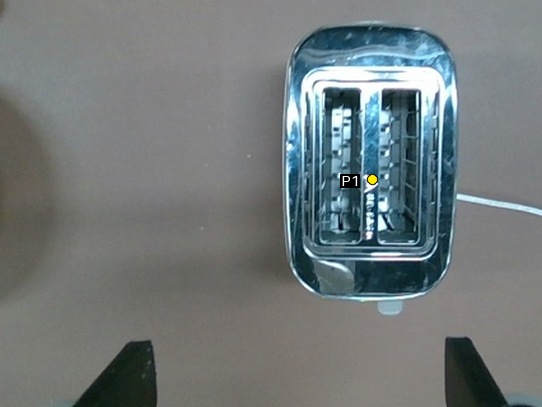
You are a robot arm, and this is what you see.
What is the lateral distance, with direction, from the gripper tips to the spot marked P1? 4.8 centimetres to the right
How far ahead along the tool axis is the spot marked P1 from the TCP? 27.8 centimetres
